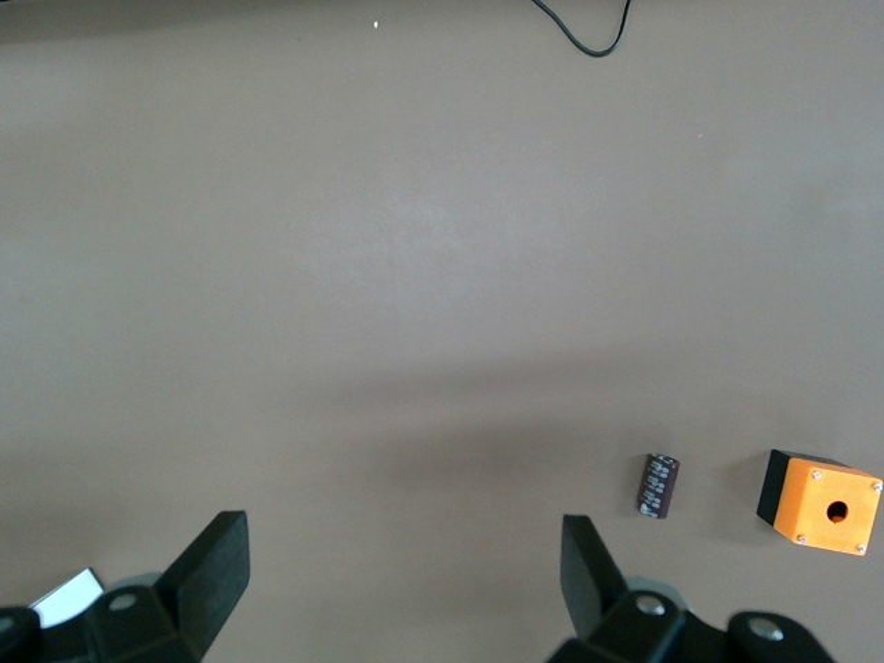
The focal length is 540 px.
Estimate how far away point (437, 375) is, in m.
0.57
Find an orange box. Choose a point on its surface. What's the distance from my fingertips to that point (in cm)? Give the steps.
Where the fingertips would meet: at (410, 528), depth ≈ 16.4 cm
Orange box: at (821, 500), depth ≈ 52.0 cm
Forward = object depth − fingertip depth = 52.0 − 16.4 = 35.6 cm
Right of the fingertips ≈ 38.0 cm
Down from the fingertips ≈ 10.5 cm
Total distance = √(forward² + right² + down²) = √(35.6² + 38.0² + 10.5²) = 53.1 cm
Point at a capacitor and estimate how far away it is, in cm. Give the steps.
Pixel: (660, 486)
Edges: (649, 517), (664, 455)
Size in the image = √((664 − 649)² + (517 − 455)²) = 64 px
Actual size ≈ 6.7 cm
Distance = focal length × actual size / size in the image = 540 × 6.7 / 64 = 56.5 cm
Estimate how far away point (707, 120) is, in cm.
54.7
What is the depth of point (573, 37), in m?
0.54
